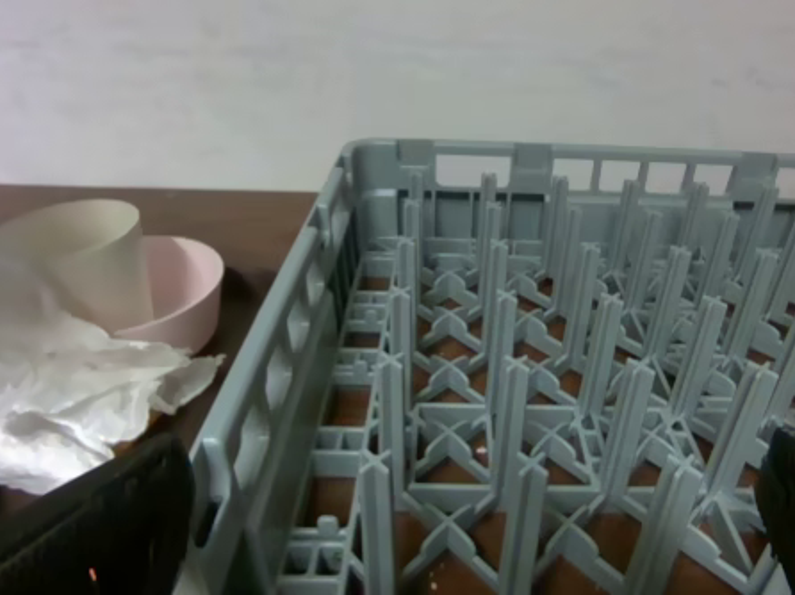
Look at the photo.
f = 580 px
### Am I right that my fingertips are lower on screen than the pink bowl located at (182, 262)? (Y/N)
Y.

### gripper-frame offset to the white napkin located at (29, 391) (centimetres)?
21.3 centimetres to the left, 9.7 centimetres down and 15.6 centimetres forward.

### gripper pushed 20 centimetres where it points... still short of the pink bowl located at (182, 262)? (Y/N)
Y.

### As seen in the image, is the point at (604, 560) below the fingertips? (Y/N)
Y.

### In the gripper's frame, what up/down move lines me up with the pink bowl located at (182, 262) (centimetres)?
8.7 centimetres down.

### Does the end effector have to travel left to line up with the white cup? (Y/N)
Y.

